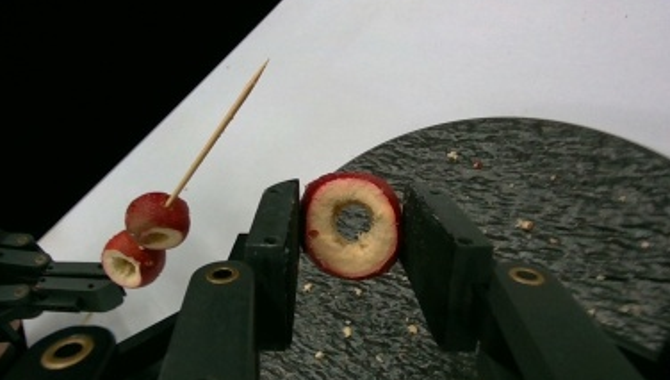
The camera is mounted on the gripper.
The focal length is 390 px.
**Need depth of pixel 560,24 from the camera. Measure in centimetres.**
25.4

**Which is closer to the camera if you compare pixel 175,175 and pixel 620,188?**
pixel 620,188

**Need depth of pixel 398,20 from the camera. Measure in centimetres.**
34.9

**Which is farther out, pixel 635,198 or pixel 465,284?**
pixel 635,198

**Any idea how far pixel 465,284 is from pixel 635,198 in centimetres?**
12.5

